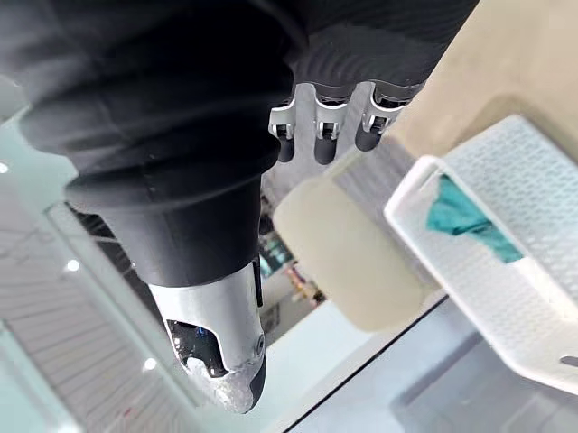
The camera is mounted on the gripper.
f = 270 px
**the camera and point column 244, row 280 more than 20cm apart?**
nope

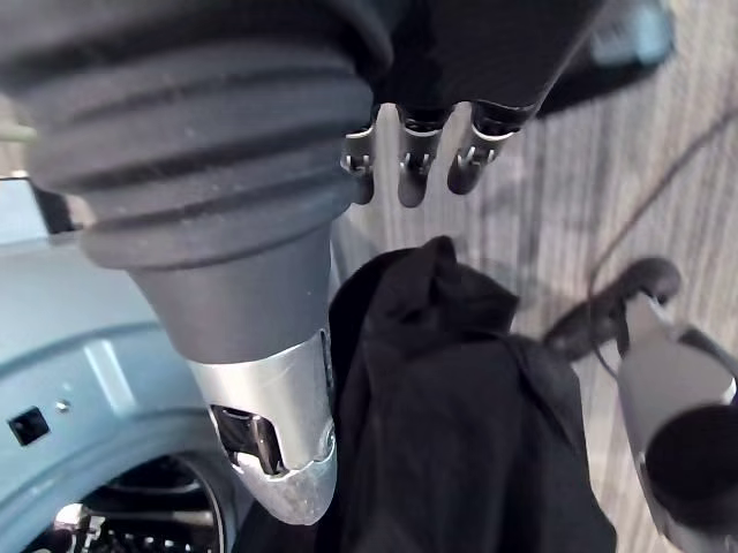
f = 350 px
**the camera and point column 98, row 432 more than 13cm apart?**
yep

